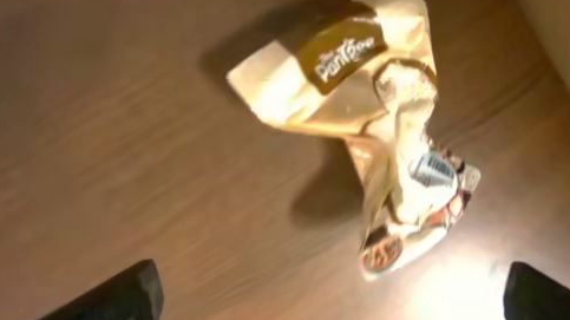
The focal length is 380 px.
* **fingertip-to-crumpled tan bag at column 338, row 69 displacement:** right by 0.1 inches, up by 0.0 inches and forward by 8.3 inches
